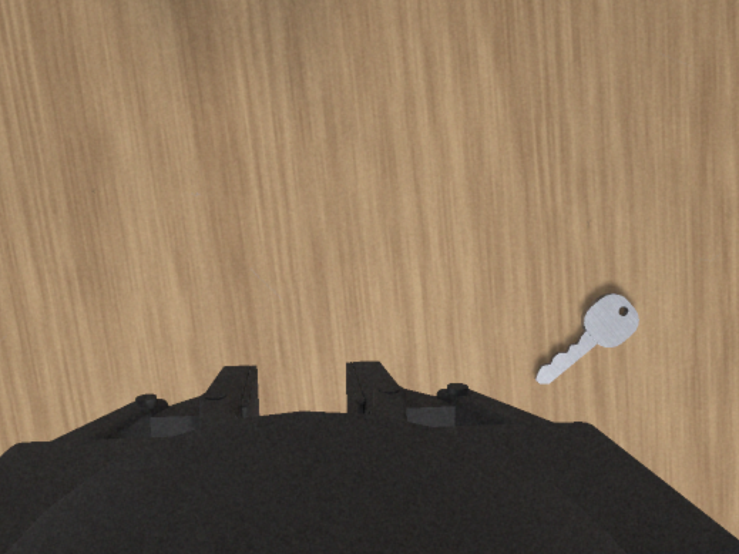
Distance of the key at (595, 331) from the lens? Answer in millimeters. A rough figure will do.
258 mm
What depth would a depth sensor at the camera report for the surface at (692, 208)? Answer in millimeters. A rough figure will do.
259 mm
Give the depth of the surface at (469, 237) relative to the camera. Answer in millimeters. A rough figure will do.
252 mm
